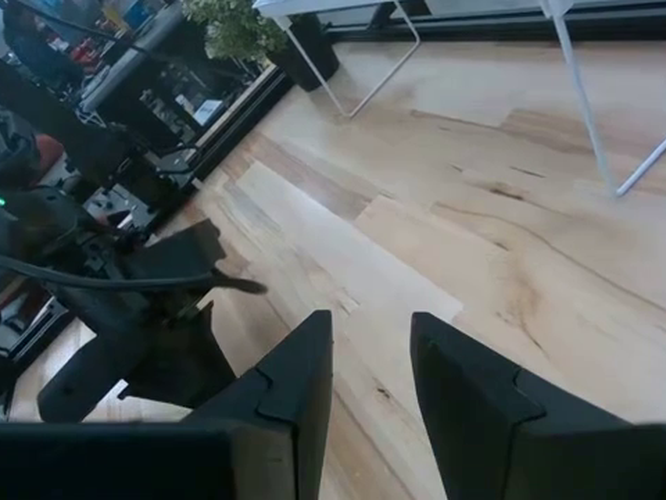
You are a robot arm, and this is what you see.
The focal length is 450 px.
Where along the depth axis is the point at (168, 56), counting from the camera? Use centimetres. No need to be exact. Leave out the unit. 114
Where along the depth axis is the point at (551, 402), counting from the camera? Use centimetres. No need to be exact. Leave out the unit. 6
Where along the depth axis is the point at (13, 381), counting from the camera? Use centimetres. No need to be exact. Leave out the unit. 67
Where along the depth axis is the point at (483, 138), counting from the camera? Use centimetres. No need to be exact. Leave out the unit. 36
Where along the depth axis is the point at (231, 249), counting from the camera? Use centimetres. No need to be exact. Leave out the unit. 51
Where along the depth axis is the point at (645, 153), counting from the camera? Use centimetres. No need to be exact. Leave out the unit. 27
